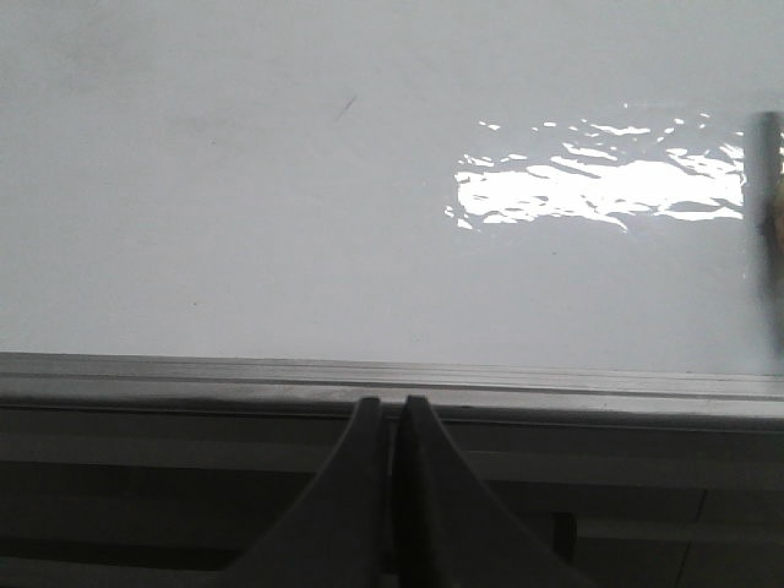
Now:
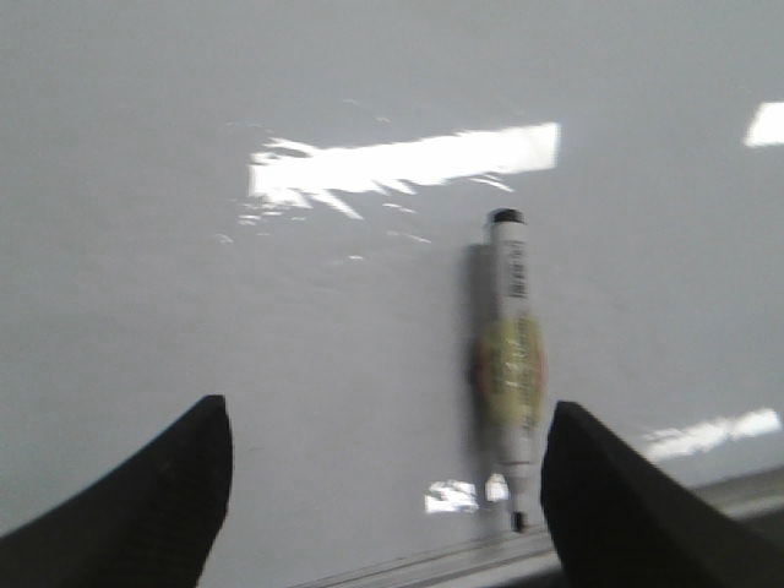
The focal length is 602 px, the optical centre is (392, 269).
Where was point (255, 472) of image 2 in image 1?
[553, 275]
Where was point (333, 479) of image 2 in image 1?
[625, 294]
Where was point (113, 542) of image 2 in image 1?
on the gripper
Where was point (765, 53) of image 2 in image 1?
out of view
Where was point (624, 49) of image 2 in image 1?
out of view
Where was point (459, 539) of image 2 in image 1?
[751, 370]
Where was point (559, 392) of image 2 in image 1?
out of view
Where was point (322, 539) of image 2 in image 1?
[611, 341]
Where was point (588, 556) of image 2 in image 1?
on the gripper
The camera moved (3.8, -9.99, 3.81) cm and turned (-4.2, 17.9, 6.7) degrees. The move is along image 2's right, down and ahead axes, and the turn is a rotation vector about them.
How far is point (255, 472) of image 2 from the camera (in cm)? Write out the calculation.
In image 1: (553, 275)
Lens distortion: small
Without the rotation = (553, 275) rotated by (4.2, -17.9, -6.7) degrees = (359, 224)
Shift in y = 224 − 472 = -248 px
Pixels from centre = 224 − 269 = -45 px
Depth = (focal length × move down − pixels from centre × move ahead) / shift = (602 × (-9.99) − (-45) × 3.81) / (-248) = (-6013.98 − (-171.45)) / (-248) = -5842.53 / (-248) = 23.6 cm
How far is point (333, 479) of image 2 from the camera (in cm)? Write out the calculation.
In image 1: (625, 294)
Lens distortion: small
Without the rotation = (625, 294) rotated by (4.2, -17.9, -6.7) degrees = (425, 234)
Shift in y = 234 − 479 = -245 px
Pixels from centre = 234 − 269 = -35 px
Depth = (focal length × move down − pixels from centre × move ahead) / shift = (602 × (-9.99) − (-35) × 3.81) / (-245) = (-6013.98 − (-133.35)) / (-245) = -5880.63 / (-245) = 24.0 cm
